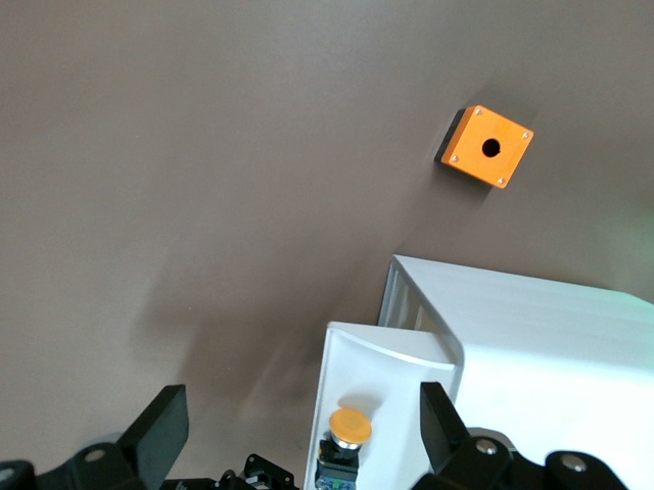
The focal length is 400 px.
**Please state how far the button at <347, 429> has to travel left/right, up/down and forward/back, in directions relative to the camera, to get to the drawer at <343, 356>. Roughly is fine.**
3mm to the left / 58mm up / 4mm forward

**Looking at the gripper camera image, is the button narrower than 20mm? Reply YES or NO.**
NO

